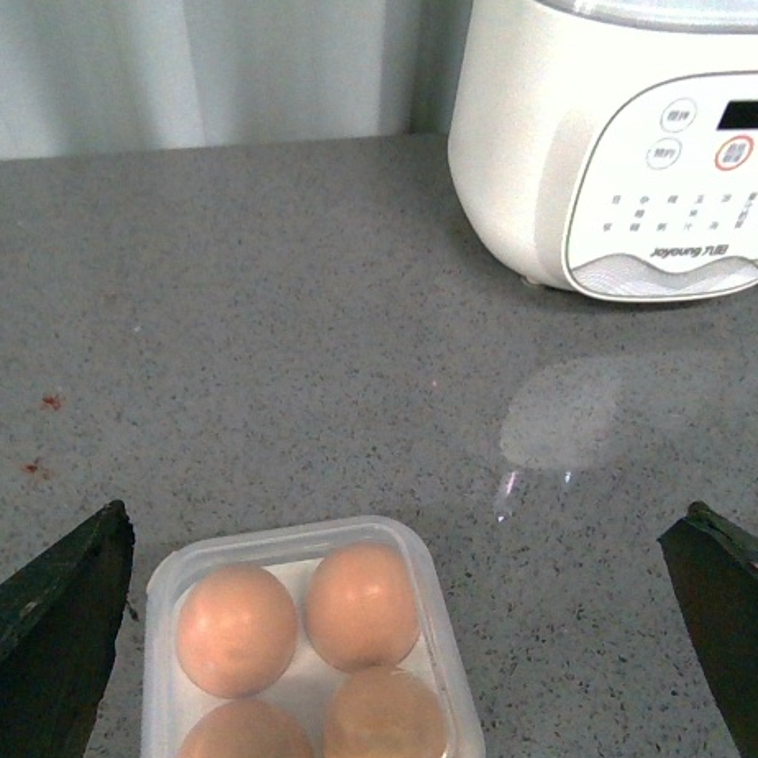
Measure how far the white kitchen appliance seen at (657, 140) and the smooth brown egg seen at (237, 624) are from each other. Answer: Approximately 0.291 m
Can you tell me which is farther away, the white kitchen appliance seen at (657, 140) or the smooth brown egg seen at (237, 624)? Answer: The white kitchen appliance
how wide would u say the smooth brown egg seen at (237, 624) is Answer: Approximately 0.037 m
